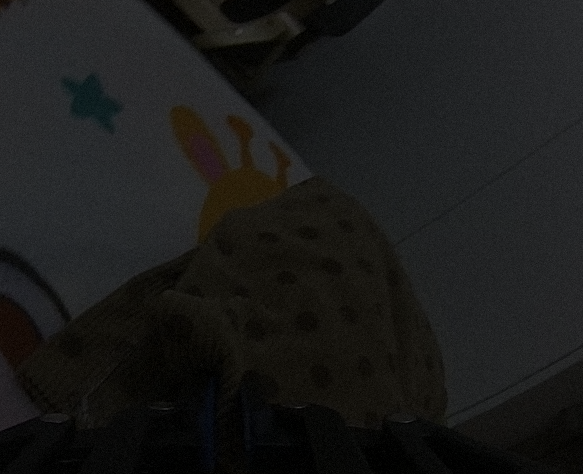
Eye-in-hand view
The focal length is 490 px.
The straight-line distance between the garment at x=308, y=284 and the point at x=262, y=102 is 132.8 cm.
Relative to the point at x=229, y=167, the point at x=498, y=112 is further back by 58.9 cm.
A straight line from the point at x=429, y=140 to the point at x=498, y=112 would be 16.6 cm long.
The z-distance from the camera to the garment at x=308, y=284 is 19.9 cm.
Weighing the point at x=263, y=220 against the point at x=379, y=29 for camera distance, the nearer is the point at x=263, y=220.
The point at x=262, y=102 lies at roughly 145.4 cm from the camera.
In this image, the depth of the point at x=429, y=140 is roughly 101.5 cm.
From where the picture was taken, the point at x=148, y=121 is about 28.6 cm away.
